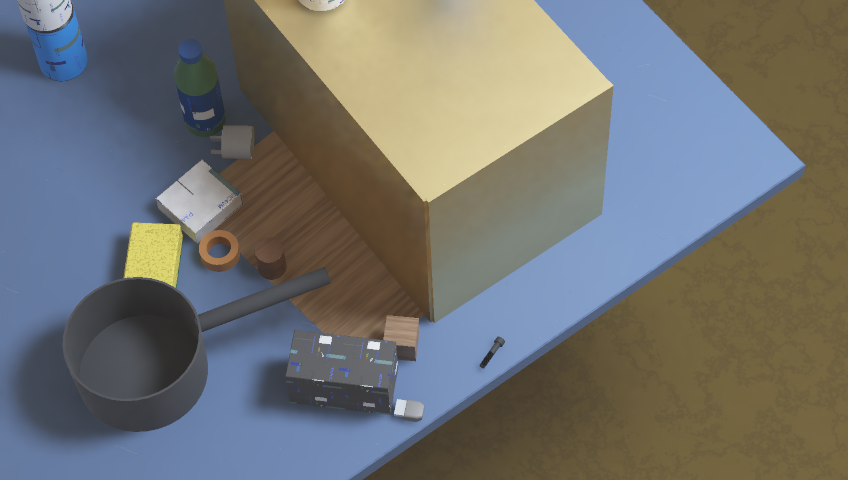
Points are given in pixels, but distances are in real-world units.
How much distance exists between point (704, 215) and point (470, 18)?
1.441ft

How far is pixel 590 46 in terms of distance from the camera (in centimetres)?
293.1

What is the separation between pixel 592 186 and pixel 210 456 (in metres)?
0.586

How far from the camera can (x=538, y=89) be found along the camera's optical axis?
253.8 centimetres

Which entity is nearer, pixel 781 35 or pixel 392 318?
pixel 392 318

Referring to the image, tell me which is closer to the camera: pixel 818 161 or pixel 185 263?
pixel 185 263

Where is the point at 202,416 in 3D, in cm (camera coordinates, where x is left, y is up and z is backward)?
(27.6, -22.0, -267.3)

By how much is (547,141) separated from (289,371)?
423 millimetres

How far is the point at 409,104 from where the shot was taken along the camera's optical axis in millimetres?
2532

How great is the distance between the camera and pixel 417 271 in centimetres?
265.0

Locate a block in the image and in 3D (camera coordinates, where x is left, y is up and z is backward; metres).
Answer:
(403, 335), at (0.026, -0.119, -2.675)

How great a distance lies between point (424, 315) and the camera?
8.970ft

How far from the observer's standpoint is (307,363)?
262.0cm

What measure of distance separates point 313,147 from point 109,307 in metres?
0.329

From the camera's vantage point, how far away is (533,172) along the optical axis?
257.8 centimetres

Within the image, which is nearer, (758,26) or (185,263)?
(185,263)

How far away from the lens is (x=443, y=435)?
3.594m

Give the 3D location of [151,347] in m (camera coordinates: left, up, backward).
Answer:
(0.345, -0.136, -2.717)

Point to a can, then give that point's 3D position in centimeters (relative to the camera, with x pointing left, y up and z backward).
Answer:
(60, 50), at (48.4, 25.3, -286.0)
